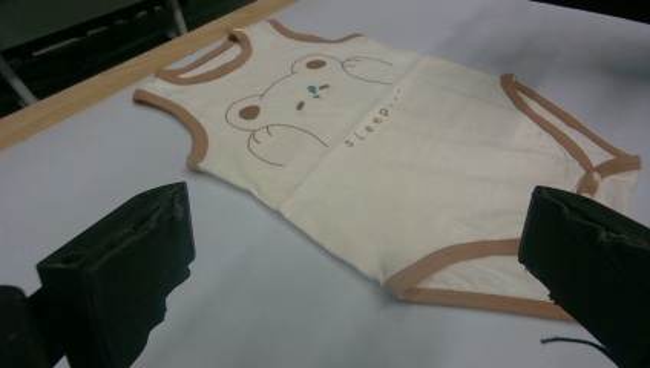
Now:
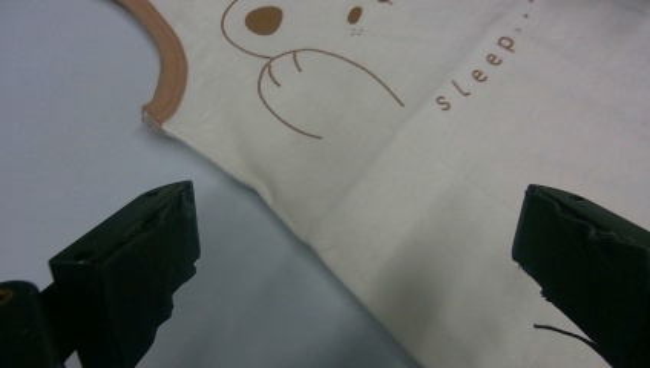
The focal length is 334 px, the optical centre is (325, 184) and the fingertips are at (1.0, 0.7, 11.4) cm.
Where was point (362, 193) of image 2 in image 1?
[306, 187]
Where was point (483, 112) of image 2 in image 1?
[371, 146]
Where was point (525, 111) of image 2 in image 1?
[393, 143]
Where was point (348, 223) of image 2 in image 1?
[299, 200]
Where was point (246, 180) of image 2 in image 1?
[244, 187]
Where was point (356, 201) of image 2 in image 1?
[302, 191]
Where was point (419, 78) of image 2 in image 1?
[336, 133]
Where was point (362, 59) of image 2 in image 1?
[304, 126]
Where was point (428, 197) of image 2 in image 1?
[341, 186]
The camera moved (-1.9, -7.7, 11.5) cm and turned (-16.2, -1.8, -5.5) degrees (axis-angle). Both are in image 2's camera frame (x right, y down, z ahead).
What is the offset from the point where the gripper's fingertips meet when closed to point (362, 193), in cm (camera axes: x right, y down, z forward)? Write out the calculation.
Match in image 1: (306, 187)
Lens distortion: small
Corrected for the turn = (306, 187) rotated by (16.2, 1.8, 5.5) degrees = (320, 89)
Disparity in y = 89 - 193 = -104 px
Pixels from centre = 89 - 184 = -95 px
Depth = (focal length · move down - pixels from centre · move ahead) / disparity = (334 · (-7.7) - (-95) · 11.5) / (-104) = (-2571.8 - (-1092.5)) / (-104) = -1479.3 / (-104) = 14.2 cm
Right of the camera = (x - centre x) · depth / focal length = (362 - 325) · 14.2 / 334 = 1.6 cm
Down from the camera = (y - centre y) · depth / focal length = (193 - 184) · 14.2 / 334 = 0.4 cm
From the fingertips = (right, down, depth) - fingertips = (1.6, 0.4, 14.2) - (1.0, 0.7, 11.4) = (0.6, -0.3, 2.8) cm
Between the fingers? no
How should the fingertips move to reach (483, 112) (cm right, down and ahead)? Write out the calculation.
Match in image 1: (371, 146)
Lens distortion: small
Corrected for the turn = (371, 146) rotated by (16.2, 1.8, 5.5) degrees = (394, 50)
Disparity in x = 394 - 483 = -89 px
Pixels from centre = 394 - 325 = 69 px
Depth = (focal length · move right - pixels from centre · move ahead) / disparity = (334 · (-1.9) - 69 · 11.5) / (-89) = (-634.6 - 793.5) / (-89) = -1428.1 / (-89) = 16.0 cm
Right of the camera = (x - centre x) · depth / focal length = (483 - 325) · 16.0 / 334 = 7.6 cm
Down from the camera = (y - centre y) · depth / focal length = (112 - 184) · 16.0 / 334 = -3.4 cm
From the fingertips = (right, down, depth) - fingertips = (7.6, -3.4, 16.0) - (1.0, 0.7, 11.4) = (6.6, -4.1, 4.6) cm
Between the fingers? no
